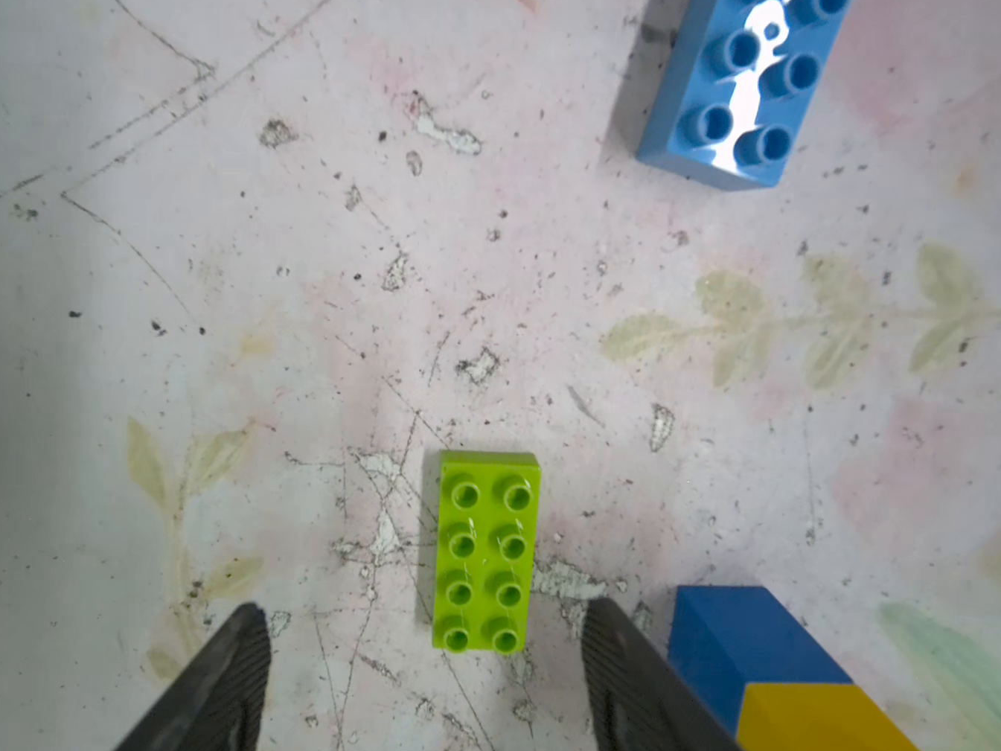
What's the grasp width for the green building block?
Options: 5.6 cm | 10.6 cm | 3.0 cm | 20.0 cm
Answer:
3.0 cm
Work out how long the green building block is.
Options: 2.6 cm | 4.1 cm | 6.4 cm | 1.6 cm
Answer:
6.4 cm
